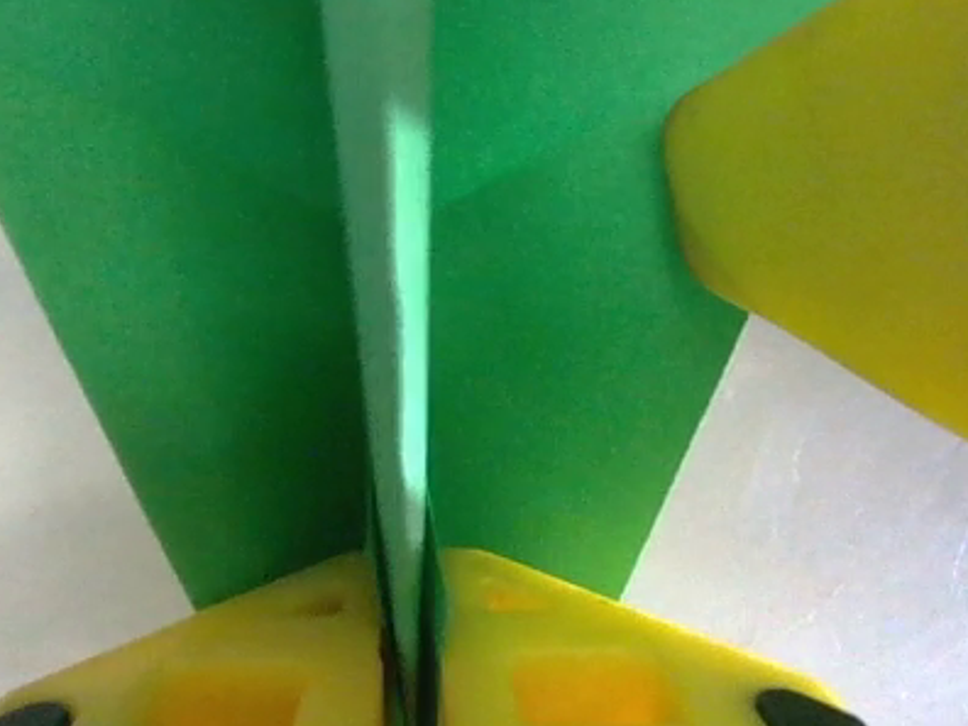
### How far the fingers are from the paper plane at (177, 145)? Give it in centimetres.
5

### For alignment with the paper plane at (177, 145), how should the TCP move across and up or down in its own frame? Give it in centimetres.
left: 2, then up: 4

